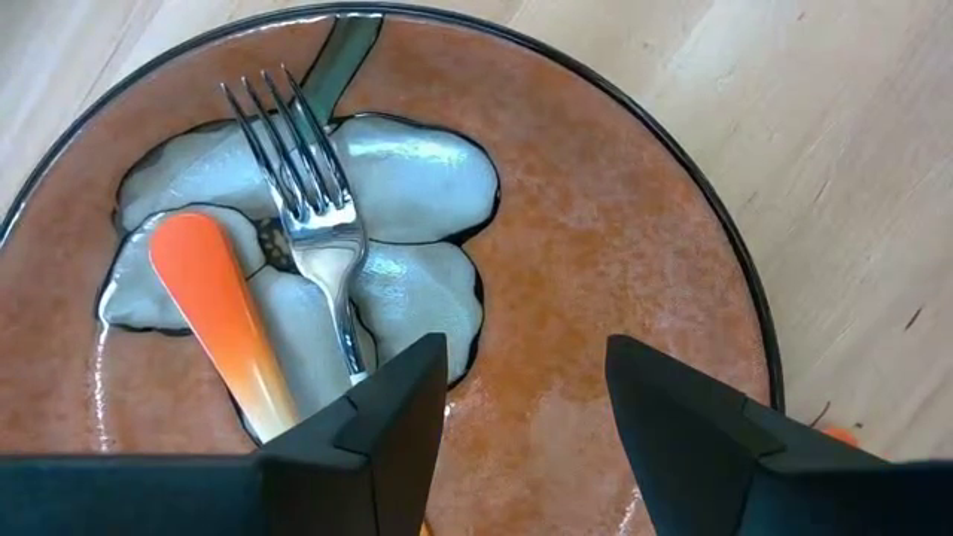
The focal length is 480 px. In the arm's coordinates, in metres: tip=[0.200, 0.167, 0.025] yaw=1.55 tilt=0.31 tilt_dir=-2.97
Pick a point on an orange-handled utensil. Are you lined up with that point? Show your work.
Orange-handled utensil: at (197, 267)
Going straight down, the gripper lands at: (521, 334)
Gap right in the picture ≈ -0.094 m
Gap up in the picture ≈ 0.020 m
Picture right, in the arm's axes = (cos(yaw), sin(yaw)) = (cos(1.55), sin(1.55)) = (0.021, 1.000)
Picture up, in the arm's axes = (-sin(yaw), cos(yaw)) = (-1.000, 0.021)
Move = gap right × picture right + gap up × picture up = -0.094 × (0.021, 1.000) + 0.020 × (-1.000, 0.021) = (-0.022, -0.094) m
New position = tip + move = (0.200, 0.167) + (-0.022, -0.094) = (0.178, 0.073) m
Length of the move = √((-0.022)² + (-0.094)²) = 0.097 m
Lined up (within 0.02 m)? 0.097 ≥ 0.02, so no
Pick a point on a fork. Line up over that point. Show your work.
Fork: at (303, 170)
Going straight down, the gripper lands at: (521, 334)
Gap right in the picture ≈ -0.063 m
Gap up in the picture ≈ 0.048 m
Picture right, in the arm's axes = (cos(yaw), sin(yaw)) = (cos(1.55), sin(1.55)) = (0.021, 1.000)
Picture up, in the arm's axes = (-sin(yaw), cos(yaw)) = (-1.000, 0.021)
Move = gap right × picture right + gap up × picture up = -0.063 × (0.021, 1.000) + 0.048 × (-1.000, 0.021) = (-0.049, -0.062) m
New position = tip + move = (0.200, 0.167) + (-0.049, -0.062) = (0.151, 0.105) m
Length of the move = √((-0.049)² + (-0.062)²) = 0.079 m
Lined up to begin with (within 0.02 m)? 0.079 ≥ 0.02, so no
